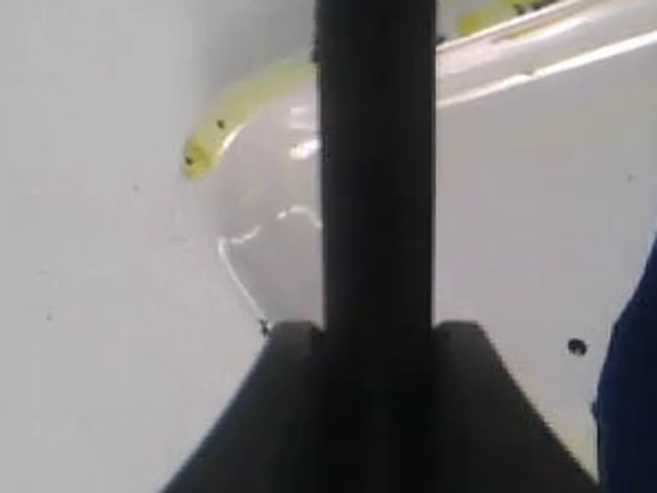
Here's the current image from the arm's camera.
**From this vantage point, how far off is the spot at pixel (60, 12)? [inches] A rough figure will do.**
7 inches.

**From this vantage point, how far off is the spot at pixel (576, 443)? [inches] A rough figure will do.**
8 inches.

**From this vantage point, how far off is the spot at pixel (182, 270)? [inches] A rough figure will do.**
8 inches.

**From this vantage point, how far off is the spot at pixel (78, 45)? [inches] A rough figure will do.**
8 inches.

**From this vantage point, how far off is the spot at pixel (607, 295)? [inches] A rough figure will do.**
7 inches.

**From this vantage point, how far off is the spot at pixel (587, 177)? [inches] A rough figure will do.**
6 inches.

